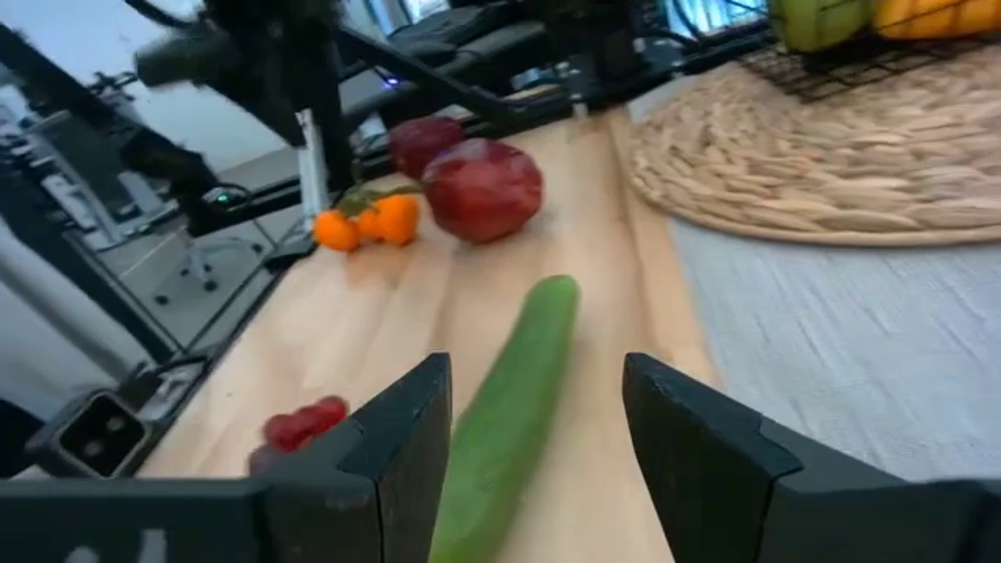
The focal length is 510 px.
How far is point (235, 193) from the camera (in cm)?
74.8
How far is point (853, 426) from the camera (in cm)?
18.6
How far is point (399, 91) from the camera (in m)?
0.765
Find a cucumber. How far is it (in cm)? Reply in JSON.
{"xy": [509, 404], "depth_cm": 21.7}
